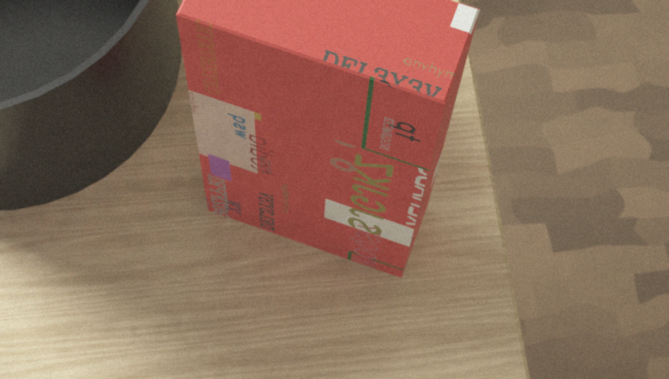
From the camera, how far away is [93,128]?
1.621ft

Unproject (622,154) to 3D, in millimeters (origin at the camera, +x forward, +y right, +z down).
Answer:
(1526, 372, -45)

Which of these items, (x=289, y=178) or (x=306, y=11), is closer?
(x=306, y=11)

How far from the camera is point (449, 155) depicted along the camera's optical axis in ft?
1.80

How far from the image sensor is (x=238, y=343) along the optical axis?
509 millimetres

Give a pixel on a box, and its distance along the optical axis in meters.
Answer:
(325, 115), 0.410 meters

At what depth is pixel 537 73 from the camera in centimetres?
157.1

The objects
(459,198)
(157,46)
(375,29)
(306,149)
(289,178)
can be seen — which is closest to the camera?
(375,29)

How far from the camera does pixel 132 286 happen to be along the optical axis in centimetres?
51.8

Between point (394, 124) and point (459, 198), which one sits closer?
point (394, 124)

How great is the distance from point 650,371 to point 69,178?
1.04 m

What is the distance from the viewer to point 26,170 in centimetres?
49.6

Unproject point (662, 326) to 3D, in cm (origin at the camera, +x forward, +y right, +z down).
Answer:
(143.3, 39.8, 16.6)

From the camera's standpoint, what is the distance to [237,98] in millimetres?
422

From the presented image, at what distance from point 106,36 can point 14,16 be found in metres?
0.05

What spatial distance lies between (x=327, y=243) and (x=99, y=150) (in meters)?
0.11

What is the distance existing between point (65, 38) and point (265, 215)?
0.454 feet

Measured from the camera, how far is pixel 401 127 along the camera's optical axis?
398 mm
